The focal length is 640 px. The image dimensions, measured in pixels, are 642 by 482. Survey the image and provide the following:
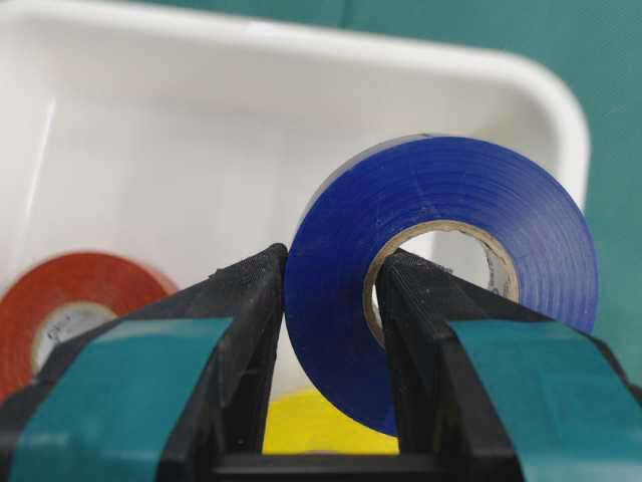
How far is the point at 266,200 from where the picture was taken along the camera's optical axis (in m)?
0.241

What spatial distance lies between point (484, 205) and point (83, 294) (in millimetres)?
145

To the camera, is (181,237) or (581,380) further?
(181,237)

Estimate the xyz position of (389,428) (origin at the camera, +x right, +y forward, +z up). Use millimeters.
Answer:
(19, 151, -45)

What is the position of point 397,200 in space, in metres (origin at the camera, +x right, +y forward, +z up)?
(0.019, 0.140, 0.008)

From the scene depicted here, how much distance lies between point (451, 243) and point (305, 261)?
101 mm

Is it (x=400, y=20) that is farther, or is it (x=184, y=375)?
(x=400, y=20)

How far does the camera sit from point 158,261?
0.240 m

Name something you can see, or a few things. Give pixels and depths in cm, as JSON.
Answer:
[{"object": "blue tape roll", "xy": [451, 185], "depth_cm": 13.9}, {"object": "red roll", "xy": [70, 302], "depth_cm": 22.2}, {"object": "white case", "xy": [202, 132], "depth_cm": 24.6}]

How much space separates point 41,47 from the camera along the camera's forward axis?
22.3 cm

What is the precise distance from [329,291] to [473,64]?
9.6 centimetres

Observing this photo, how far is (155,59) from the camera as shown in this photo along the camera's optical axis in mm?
220

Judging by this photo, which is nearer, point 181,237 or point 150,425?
point 150,425

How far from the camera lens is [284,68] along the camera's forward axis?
0.212 meters

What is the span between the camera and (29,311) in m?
0.221

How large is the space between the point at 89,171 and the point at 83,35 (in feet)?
0.180

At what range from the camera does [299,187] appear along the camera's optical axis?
0.790 feet

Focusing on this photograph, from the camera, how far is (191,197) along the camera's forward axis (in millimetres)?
243
